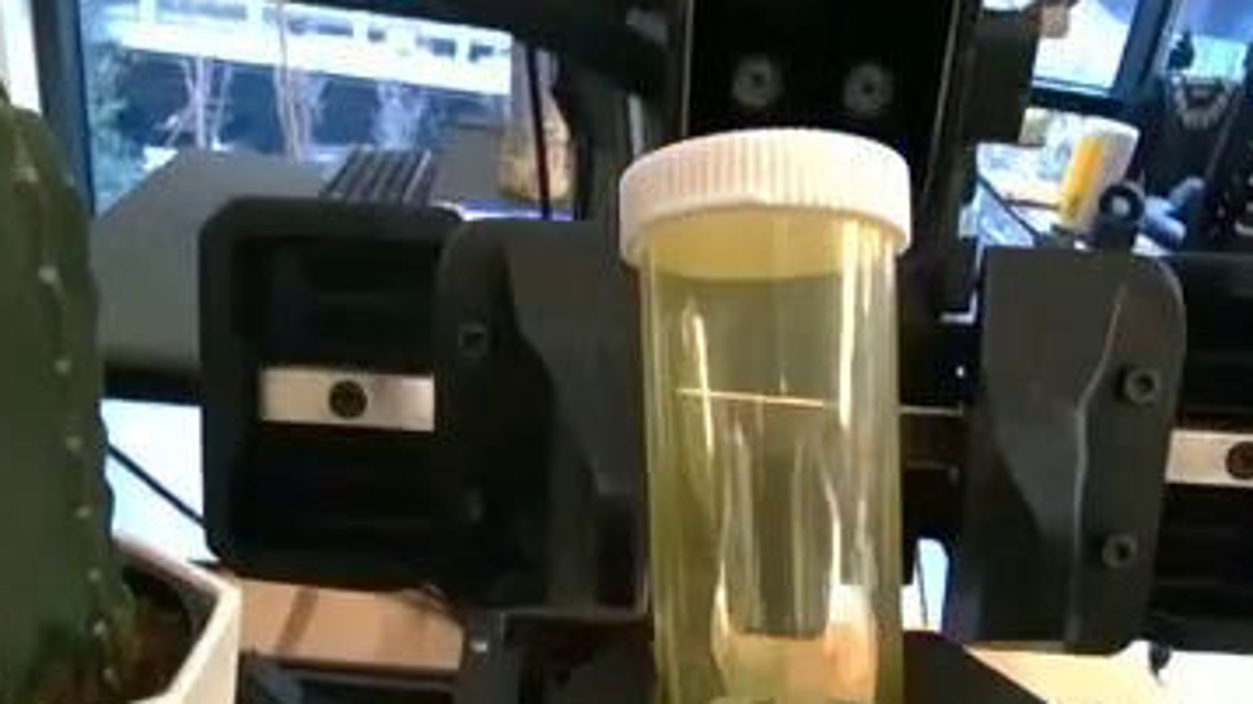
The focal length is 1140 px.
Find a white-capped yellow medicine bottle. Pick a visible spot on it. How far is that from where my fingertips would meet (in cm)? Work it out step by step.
Where the fingertips would meet: at (787, 679), depth ~ 10.9 cm
White-capped yellow medicine bottle: at (768, 211), depth ~ 9.6 cm
Ahead = object depth - fingertip depth = 9.6 - 10.9 = -1.3 cm
Right of the fingertips ~ -0.3 cm
Down from the fingertips ~ -4.2 cm
Total distance = sqrt(ahead**2 + right**2 + down**2) = sqrt((-1.3)**2 + (-0.3)**2 + (-4.2)**2) = 4.4 cm
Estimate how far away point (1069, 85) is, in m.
3.452
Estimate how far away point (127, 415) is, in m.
0.860
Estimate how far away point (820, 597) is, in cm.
9.8
